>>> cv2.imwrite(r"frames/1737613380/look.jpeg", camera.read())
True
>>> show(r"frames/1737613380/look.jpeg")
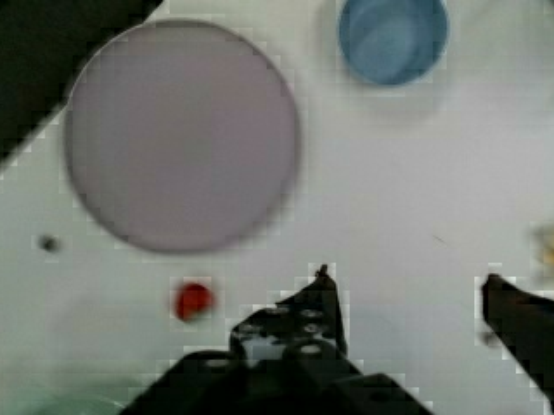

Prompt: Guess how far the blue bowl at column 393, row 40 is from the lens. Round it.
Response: 53 cm

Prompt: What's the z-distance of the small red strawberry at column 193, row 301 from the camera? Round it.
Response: 54 cm

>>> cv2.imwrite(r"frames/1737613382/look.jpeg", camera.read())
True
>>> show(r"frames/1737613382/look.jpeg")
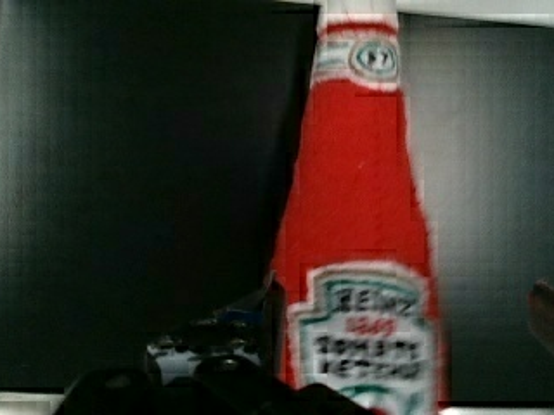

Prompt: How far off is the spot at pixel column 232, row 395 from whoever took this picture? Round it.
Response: 9 cm

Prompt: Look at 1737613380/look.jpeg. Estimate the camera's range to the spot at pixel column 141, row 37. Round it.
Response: 52 cm

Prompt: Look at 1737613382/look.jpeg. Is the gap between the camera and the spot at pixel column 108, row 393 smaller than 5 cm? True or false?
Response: False

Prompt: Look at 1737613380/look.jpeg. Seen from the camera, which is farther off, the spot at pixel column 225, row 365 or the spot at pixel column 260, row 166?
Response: The spot at pixel column 260, row 166

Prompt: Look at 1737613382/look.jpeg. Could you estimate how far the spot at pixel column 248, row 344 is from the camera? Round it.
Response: 11 cm

